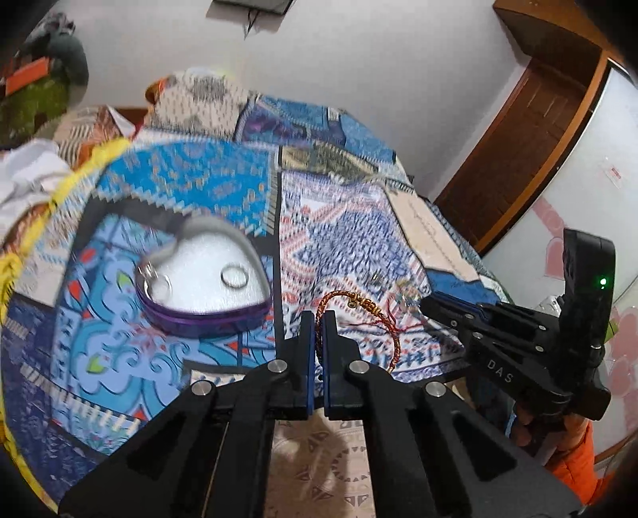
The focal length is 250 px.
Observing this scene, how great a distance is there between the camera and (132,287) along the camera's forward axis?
0.498 ft

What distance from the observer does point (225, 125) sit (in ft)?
1.538

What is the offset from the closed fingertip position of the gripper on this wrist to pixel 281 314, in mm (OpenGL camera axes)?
(-31, -12, -63)

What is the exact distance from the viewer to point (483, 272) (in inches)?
14.63

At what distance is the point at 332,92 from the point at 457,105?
1058mm

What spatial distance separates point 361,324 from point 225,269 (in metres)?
0.109

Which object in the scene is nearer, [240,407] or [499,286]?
[240,407]

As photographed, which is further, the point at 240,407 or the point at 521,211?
the point at 521,211

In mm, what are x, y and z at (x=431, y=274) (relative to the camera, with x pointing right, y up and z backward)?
(127, -20, -259)

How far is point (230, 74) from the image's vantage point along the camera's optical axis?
3.353ft

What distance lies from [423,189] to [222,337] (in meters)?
2.396

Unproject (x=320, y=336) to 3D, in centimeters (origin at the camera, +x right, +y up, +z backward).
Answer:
(0.0, -3.7, -11.1)

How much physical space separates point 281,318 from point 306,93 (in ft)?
4.863

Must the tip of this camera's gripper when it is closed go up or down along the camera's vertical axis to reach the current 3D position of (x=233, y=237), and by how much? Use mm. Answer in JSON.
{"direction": "up", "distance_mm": 51}

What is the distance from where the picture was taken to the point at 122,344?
12.0 centimetres

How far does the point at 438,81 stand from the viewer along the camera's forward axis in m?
1.282

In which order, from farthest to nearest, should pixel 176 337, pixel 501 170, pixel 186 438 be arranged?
pixel 501 170
pixel 176 337
pixel 186 438

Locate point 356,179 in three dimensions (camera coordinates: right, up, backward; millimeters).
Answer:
(69, 144, -440)

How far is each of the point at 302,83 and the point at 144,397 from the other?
5.107 feet

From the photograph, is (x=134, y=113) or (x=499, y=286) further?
(x=134, y=113)

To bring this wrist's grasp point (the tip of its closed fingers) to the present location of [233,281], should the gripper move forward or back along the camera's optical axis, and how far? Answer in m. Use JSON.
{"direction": "forward", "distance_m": 0.042}

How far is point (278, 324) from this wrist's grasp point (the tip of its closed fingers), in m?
0.068

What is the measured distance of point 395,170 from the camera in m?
0.728

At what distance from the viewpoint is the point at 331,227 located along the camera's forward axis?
290 millimetres

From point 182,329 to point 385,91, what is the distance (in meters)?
1.732

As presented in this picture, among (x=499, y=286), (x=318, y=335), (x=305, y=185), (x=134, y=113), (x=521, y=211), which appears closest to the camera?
(x=318, y=335)

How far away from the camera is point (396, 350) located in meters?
0.154
